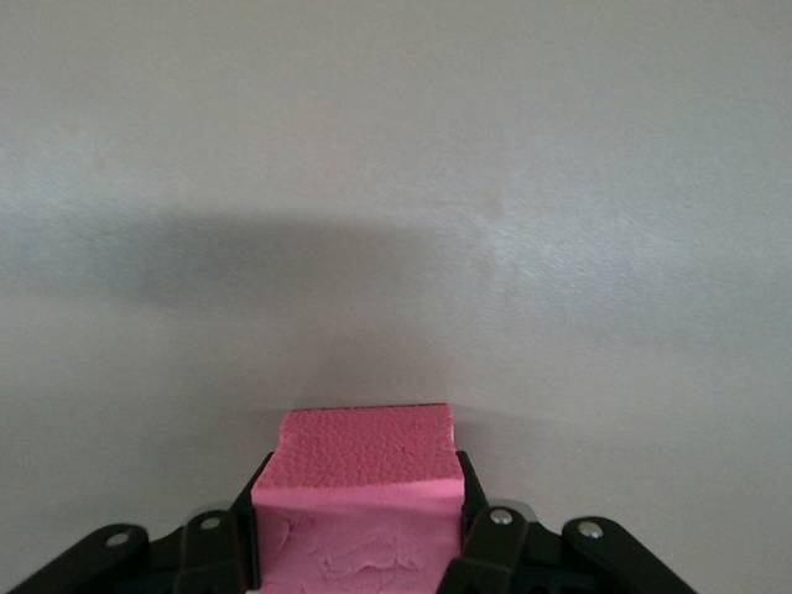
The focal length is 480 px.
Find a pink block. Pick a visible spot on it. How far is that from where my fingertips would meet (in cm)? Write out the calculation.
Where the fingertips would meet: pixel (367, 473), depth ≈ 16.4 cm
Pink block: pixel (359, 494), depth ≈ 12.0 cm
Forward = object depth - fingertip depth = 12.0 - 16.4 = -4.4 cm
Right of the fingertips ≈ 0.1 cm
Down from the fingertips ≈ -1.1 cm
Straight-line distance = sqrt(forward^2 + right^2 + down^2) = sqrt((-4.4)^2 + 0.1^2 + (-1.1)^2) = 4.5 cm
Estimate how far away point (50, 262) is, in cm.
17.1
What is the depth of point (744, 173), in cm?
17.2
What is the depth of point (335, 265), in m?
0.173
